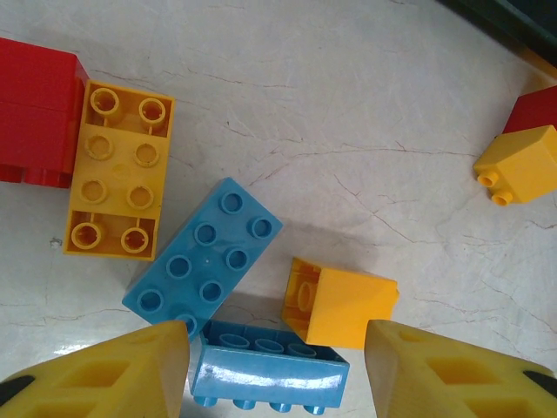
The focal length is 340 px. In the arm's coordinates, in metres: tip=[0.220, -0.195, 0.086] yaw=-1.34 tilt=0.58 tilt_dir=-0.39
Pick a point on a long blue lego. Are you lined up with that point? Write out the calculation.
Long blue lego: pixel (204, 257)
Spot straight below the gripper: (232, 298)
Offset right in the image ≈ -0.010 m
Offset up in the image ≈ 0.017 m
Image right, in the arm's axes = (cos(yaw), sin(yaw)) = (cos(-1.34), sin(-1.34)) = (0.229, -0.973)
Image up, in the arm's axes = (-sin(yaw), cos(yaw)) = (0.973, 0.229)
Move = offset right × image right + offset up × image up = -0.010 × (0.229, -0.973) + 0.017 × (0.973, 0.229) = (0.014, 0.014) m
Target = tip + move = (0.220, -0.195) + (0.014, 0.014) = (0.234, -0.181) m
Distance to move = √(0.014² + 0.014²) = 0.01980 m
Lined up (within 0.02 m)? 0.01980 < 0.02, so yes
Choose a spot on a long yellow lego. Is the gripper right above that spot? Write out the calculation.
Long yellow lego: pixel (117, 170)
Spot straight below the gripper: (232, 298)
Offset right in the image ≈ -0.043 m
Offset up in the image ≈ 0.050 m
Image right, in the arm's axes = (cos(yaw), sin(yaw)) = (cos(-1.34), sin(-1.34)) = (0.229, -0.973)
Image up, in the arm's axes = (-sin(yaw), cos(yaw)) = (0.973, 0.229)
Move = offset right × image right + offset up × image up = -0.043 × (0.229, -0.973) + 0.050 × (0.973, 0.229) = (0.039, 0.053) m
Target = tip + move = (0.220, -0.195) + (0.039, 0.053) = (0.259, -0.142) m
Distance to move = √(0.039² + 0.053²) = 0.066 m
Lined up (within 0.02 m)? 0.066 ≥ 0.02, so no
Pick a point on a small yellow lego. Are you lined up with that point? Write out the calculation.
Small yellow lego: pixel (344, 305)
Spot straight below the gripper: (232, 298)
Offset right in the image ≈ 0.044 m
Offset up in the image ≈ -0.004 m
Image right, in the arm's axes = (cos(yaw), sin(yaw)) = (cos(-1.34), sin(-1.34)) = (0.229, -0.973)
Image up, in the arm's axes = (-sin(yaw), cos(yaw)) = (0.973, 0.229)
Move = offset right × image right + offset up × image up = 0.044 × (0.229, -0.973) + (-0.004) × (0.973, 0.229) = (0.006, -0.044) m
Target = tip + move = (0.220, -0.195) + (0.006, -0.044) = (0.226, -0.239) m
Distance to move = √(0.006² + (-0.044)²) = 0.044 m
Lined up (within 0.02 m)? 0.044 ≥ 0.02, so no
